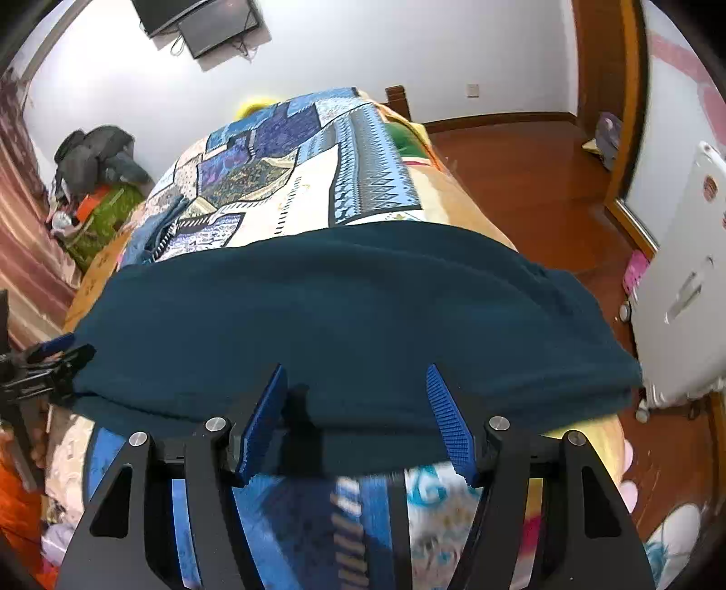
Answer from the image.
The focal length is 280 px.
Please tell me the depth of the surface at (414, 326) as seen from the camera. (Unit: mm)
about 150 mm
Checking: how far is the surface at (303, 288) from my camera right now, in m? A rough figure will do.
about 0.18 m
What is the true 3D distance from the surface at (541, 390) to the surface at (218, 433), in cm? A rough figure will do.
about 14 cm
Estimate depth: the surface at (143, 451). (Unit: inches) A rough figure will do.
about 2 in
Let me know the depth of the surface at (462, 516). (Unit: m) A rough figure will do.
about 0.09 m
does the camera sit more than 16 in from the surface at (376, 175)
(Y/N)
N
